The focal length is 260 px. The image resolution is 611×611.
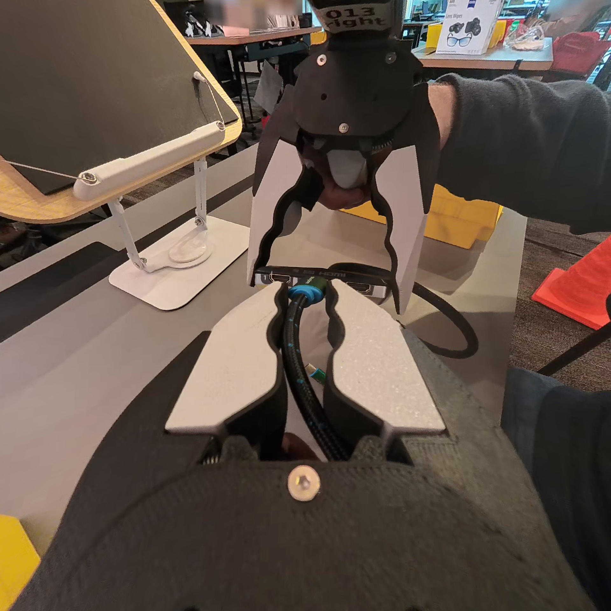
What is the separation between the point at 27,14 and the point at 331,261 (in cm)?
43.3

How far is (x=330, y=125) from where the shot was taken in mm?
158

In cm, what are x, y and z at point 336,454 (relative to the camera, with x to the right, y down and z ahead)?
(0.9, 4.3, 7.3)

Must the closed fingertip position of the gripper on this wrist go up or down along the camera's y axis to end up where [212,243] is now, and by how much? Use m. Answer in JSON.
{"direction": "up", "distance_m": 0.103}

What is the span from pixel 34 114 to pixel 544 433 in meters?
0.606

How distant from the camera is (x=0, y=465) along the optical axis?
0.249 meters

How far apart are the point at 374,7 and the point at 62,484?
41.4 cm

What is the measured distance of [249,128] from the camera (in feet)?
9.891

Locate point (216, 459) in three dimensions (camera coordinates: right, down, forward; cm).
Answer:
(-2.2, 3.8, 6.4)

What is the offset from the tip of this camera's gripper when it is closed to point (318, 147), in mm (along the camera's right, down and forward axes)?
(8, -91, 22)

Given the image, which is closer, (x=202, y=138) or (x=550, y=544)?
(x=550, y=544)

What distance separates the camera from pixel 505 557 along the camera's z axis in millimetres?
40

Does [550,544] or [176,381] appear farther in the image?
[176,381]

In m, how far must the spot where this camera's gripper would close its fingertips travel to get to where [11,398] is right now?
0.388

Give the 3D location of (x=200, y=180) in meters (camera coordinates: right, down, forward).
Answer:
(-0.171, -0.204, 0.418)

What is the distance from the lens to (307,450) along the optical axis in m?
0.240

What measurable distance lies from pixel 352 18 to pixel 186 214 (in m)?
0.510

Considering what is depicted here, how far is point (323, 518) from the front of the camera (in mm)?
45

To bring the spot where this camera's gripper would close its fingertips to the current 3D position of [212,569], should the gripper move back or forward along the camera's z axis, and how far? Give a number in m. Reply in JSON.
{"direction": "back", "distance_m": 0.103}

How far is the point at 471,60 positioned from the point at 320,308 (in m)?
1.688

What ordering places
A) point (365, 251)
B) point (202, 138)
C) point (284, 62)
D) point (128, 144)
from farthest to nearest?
1. point (284, 62)
2. point (365, 251)
3. point (202, 138)
4. point (128, 144)

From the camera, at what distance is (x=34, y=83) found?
253 millimetres

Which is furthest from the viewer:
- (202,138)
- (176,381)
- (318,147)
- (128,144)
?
(202,138)

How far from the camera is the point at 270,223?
0.179 meters

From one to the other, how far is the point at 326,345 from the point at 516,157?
26.3 centimetres

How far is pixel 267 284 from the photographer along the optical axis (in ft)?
0.581

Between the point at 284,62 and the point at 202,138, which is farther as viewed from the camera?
the point at 284,62
